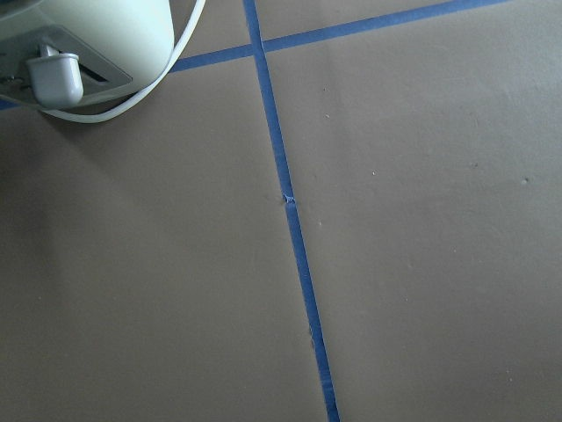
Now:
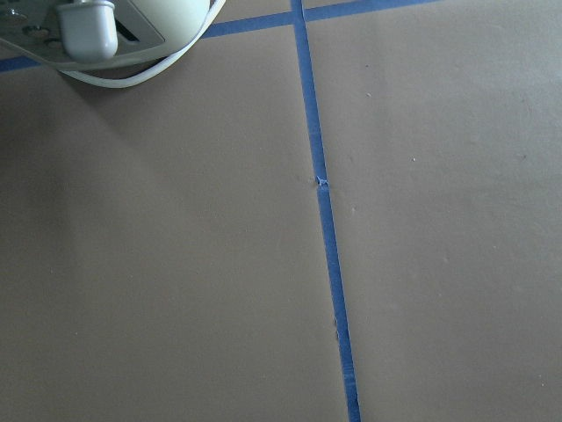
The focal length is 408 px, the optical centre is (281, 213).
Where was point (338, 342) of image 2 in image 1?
[314, 350]
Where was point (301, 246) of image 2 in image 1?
[273, 260]
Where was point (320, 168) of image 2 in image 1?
[286, 186]
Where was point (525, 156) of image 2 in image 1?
[477, 165]
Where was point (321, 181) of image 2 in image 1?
[288, 198]
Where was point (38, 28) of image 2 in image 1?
[12, 78]
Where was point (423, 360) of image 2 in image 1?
[396, 363]
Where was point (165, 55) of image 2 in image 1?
[136, 91]
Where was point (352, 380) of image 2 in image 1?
[330, 385]
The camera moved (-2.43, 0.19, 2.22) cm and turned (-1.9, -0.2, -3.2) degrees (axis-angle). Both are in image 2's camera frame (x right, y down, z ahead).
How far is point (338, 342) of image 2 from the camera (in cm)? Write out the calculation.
Same point in image 1: (314, 350)
Lens distortion: small
Corrected for the turn = (314, 350) rotated by (1.9, 0.2, 3.2) degrees = (308, 337)
Shift in x = 308 - 338 = -30 px
Pixels from centre = 308 - 281 = 27 px
Depth = (focal length * move right - pixels from centre * move ahead) / shift = (408 * (-2.43) - 27 * 2.22) / (-30) = (-991.44 - 59.94) / (-30) = -1051.38 / (-30) = 35.0 cm
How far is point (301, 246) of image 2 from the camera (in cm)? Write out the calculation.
Same point in image 1: (273, 260)
Lens distortion: small
Corrected for the turn = (273, 260) rotated by (1.9, 0.2, 3.2) degrees = (272, 246)
Shift in x = 272 - 301 = -29 px
Pixels from centre = 272 - 281 = -9 px
Depth = (focal length * move right - pixels from centre * move ahead) / shift = (408 * (-2.43) - (-9) * 2.22) / (-29) = (-991.44 - (-19.98)) / (-29) = -971.46 / (-29) = 33.5 cm
